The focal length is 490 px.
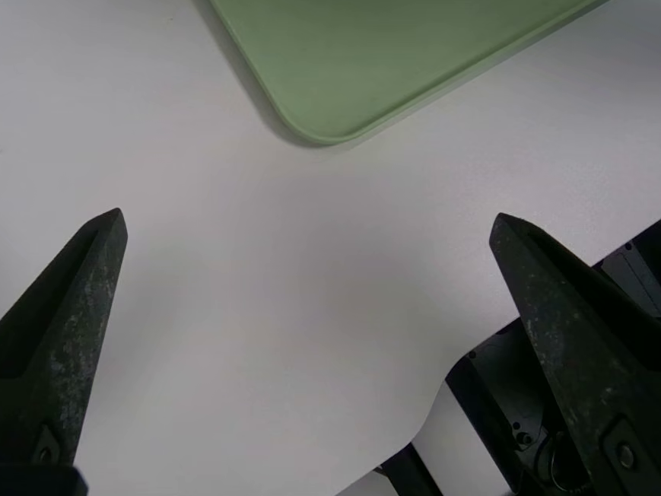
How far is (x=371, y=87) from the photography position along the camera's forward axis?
0.300 metres

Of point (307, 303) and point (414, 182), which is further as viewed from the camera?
point (414, 182)

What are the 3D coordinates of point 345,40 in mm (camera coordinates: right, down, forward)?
(8, -125, 298)

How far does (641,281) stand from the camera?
1.522 ft

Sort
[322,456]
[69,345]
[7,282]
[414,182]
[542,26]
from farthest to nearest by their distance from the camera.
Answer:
1. [542,26]
2. [414,182]
3. [322,456]
4. [7,282]
5. [69,345]

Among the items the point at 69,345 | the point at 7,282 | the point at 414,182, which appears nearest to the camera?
the point at 69,345

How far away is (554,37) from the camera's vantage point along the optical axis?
0.335m

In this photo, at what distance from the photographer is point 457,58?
12.40 inches

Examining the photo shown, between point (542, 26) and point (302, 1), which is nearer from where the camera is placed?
point (302, 1)

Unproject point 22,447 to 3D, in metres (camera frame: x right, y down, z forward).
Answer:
(-0.044, 0.028, 0.064)

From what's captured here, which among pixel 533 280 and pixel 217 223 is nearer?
pixel 533 280

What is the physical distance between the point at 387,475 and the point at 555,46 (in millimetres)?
326

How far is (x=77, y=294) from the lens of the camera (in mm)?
87

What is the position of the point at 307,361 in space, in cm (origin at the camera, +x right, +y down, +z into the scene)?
(-1.4, 6.4, 27.8)

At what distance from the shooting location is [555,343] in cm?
10.4

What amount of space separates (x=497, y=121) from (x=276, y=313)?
18.3 centimetres

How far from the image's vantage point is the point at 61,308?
8.3 cm

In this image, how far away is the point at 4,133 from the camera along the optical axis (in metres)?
0.248

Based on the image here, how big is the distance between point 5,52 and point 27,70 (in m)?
0.016

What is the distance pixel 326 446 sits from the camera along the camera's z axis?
0.276m

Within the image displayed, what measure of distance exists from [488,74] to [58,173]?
0.266m

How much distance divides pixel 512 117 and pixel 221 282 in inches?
8.19

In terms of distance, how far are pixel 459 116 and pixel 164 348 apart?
0.735ft
